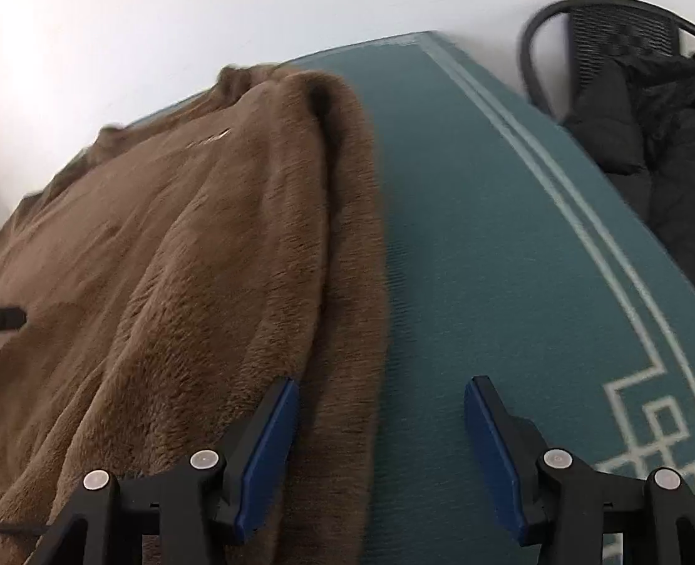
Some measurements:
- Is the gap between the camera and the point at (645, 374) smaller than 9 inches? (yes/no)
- yes
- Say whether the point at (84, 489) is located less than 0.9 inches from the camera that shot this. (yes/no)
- no
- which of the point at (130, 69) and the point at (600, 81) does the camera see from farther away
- the point at (130, 69)
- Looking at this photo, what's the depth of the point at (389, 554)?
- 3.8 inches
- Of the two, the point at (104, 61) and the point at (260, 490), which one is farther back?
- the point at (104, 61)
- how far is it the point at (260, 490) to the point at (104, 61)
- 31.0 inches
